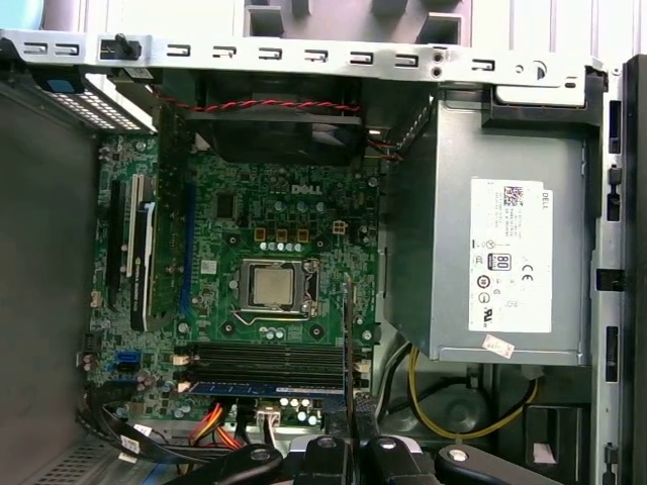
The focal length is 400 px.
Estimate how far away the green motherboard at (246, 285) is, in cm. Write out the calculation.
Real size ≈ 24.2 cm
Edge pixels: (94, 271), (374, 298)
Apparent size = √((374 − 94)² + (298 − 271)²) = 281 px
Depth = focal length × real size ÷ apparent size = 400 × 24.2 ÷ 281 = 34.4 cm
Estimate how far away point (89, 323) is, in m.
0.340
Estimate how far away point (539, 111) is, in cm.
19.7
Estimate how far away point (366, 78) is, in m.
0.195
